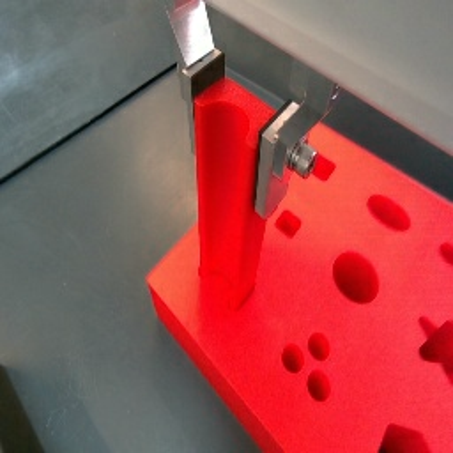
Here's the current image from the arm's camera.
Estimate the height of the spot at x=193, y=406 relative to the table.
0.0 centimeters
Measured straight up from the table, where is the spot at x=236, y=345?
4.7 centimeters
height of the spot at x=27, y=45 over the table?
6.7 centimeters
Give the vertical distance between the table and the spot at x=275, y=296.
4.6 centimeters
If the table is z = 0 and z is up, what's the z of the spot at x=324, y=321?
4.6 centimeters
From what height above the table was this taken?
22.9 centimeters
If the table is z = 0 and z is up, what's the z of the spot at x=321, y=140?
4.6 centimeters
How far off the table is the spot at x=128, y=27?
4.7 centimeters
